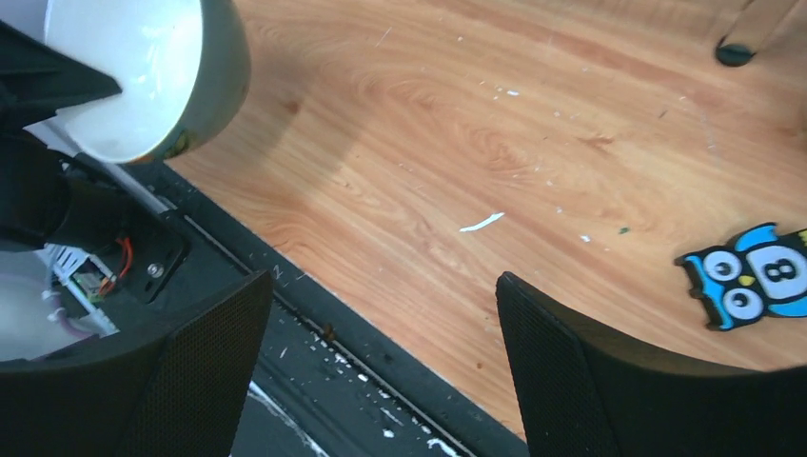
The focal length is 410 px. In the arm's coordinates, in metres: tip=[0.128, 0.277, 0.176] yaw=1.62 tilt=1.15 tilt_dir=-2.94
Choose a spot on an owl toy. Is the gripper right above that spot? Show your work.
Owl toy: pixel (746, 273)
Going straight down, the gripper lands at: (463, 307)
Gap right in the picture ~ 0.168 m
Gap up in the picture ~ 0.016 m
Picture right, in the arm's axes = (cos(yaw), sin(yaw)) = (cos(1.62), sin(1.62)) = (-0.049, 0.999)
Picture up, in the arm's axes = (-sin(yaw), cos(yaw)) = (-0.999, -0.049)
Move = gap right * picture right + gap up * picture up = 0.168 * (-0.049, 0.999) + 0.016 * (-0.999, -0.049) = (-0.024, 0.167) m
Target = tip + move = (0.128, 0.277) + (-0.024, 0.167) = (0.104, 0.444) m
Length of the move = sqrt((-0.024)**2 + 0.167**2) = 0.169 m
Lined up (within 0.02 m)? 0.169 >= 0.02, so no
